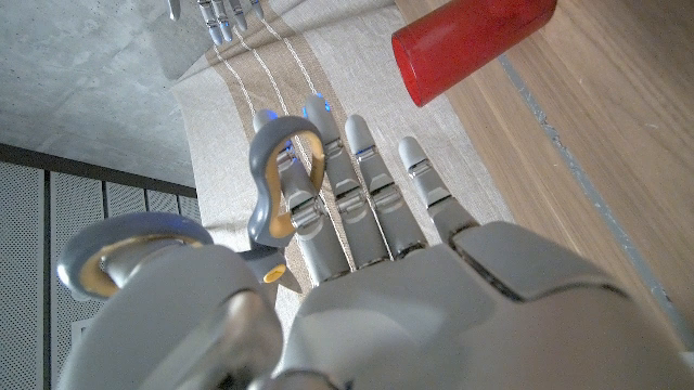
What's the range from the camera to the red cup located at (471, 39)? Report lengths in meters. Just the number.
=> 0.224
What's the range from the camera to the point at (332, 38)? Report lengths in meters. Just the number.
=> 0.738
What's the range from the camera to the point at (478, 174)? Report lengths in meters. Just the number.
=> 0.552
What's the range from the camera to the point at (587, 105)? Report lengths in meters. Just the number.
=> 0.228
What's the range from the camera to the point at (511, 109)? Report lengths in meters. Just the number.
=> 0.354
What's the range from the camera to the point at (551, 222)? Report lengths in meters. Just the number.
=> 0.380
